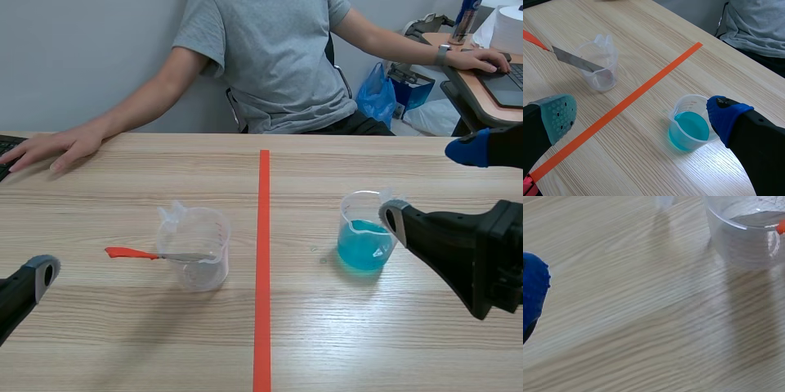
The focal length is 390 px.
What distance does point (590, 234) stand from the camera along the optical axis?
15.13 inches

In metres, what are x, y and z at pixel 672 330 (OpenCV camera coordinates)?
(0.016, 0.030, 0.333)

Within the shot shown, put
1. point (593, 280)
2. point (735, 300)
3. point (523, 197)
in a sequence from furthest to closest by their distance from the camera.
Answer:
1. point (523, 197)
2. point (593, 280)
3. point (735, 300)

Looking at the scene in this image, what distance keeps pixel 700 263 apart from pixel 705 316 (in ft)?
0.17

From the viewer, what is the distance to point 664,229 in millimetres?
376

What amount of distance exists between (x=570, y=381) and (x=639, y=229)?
15.3cm

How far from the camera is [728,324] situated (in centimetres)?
32.9

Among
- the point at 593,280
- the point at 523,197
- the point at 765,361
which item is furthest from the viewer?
the point at 523,197

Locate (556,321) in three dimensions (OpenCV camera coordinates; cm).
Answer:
(-8.5, 2.3, 34.9)

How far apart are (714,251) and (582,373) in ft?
0.52

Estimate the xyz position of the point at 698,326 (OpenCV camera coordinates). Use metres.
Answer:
(0.038, 0.027, 0.332)

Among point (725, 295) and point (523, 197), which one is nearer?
point (725, 295)

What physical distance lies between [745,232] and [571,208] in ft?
0.67

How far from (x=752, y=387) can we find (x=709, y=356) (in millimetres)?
40

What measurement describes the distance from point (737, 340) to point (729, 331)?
0.01 metres

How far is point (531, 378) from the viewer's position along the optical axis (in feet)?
1.08

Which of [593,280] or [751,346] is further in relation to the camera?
[593,280]

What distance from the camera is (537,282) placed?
107 millimetres

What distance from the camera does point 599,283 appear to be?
36.0 cm

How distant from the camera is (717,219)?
0.28 m

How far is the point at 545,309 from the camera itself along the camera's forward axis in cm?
35.5

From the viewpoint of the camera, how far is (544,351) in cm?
33.8

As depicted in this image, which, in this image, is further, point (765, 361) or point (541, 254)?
point (541, 254)
